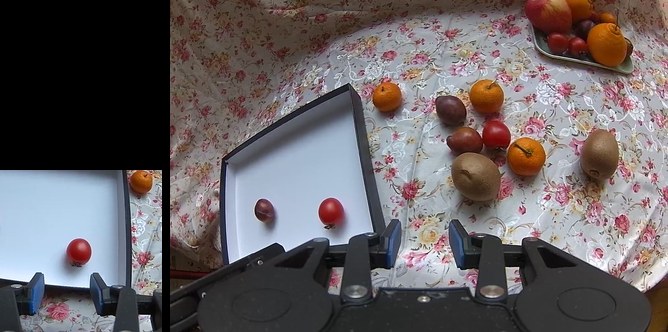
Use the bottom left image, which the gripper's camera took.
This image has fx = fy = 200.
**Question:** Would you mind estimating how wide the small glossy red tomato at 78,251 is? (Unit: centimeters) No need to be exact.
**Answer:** approx. 3 centimeters

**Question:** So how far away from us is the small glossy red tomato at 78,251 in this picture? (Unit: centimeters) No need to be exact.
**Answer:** approx. 26 centimeters

